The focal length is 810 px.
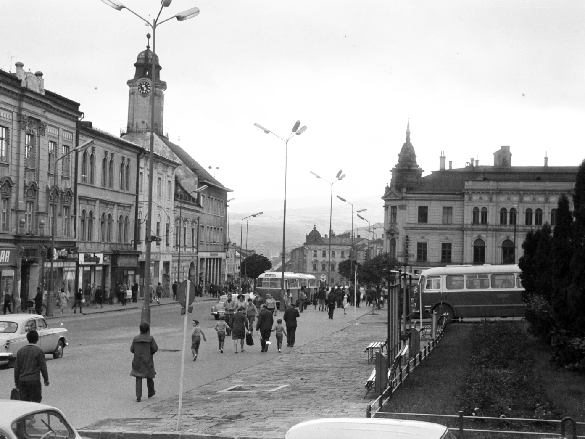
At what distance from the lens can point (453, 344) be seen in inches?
1021

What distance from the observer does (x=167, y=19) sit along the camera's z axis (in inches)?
1288

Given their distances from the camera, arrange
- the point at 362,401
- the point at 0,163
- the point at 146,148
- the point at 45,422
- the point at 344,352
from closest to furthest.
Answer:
the point at 45,422 → the point at 362,401 → the point at 344,352 → the point at 0,163 → the point at 146,148

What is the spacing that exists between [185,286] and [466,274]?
25.4 metres

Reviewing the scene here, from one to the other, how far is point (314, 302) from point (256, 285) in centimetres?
540

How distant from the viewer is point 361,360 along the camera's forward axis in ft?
79.2

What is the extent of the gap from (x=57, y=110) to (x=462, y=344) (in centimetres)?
3460

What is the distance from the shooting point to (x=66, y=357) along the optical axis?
2498 centimetres

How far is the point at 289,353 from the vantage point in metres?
27.0

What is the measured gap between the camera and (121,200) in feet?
212

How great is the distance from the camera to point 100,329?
36.4 meters

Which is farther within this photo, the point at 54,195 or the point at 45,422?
the point at 54,195

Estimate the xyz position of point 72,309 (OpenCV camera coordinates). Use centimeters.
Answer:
(-1408, 576, 5153)

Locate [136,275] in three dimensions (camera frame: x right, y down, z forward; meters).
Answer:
(-13.33, 4.77, 69.02)

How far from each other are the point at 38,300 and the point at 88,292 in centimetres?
1297

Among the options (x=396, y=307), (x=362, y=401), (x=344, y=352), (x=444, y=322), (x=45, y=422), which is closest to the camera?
(x=45, y=422)

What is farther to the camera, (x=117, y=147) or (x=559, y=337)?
(x=117, y=147)

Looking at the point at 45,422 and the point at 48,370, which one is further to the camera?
the point at 48,370

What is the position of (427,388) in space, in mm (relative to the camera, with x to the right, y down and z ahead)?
(2721, 3417, 16249)

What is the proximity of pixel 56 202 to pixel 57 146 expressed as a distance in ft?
14.2

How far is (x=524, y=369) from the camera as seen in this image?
17.7 m

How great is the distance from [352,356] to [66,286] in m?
33.2

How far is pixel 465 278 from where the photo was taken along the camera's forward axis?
127 ft
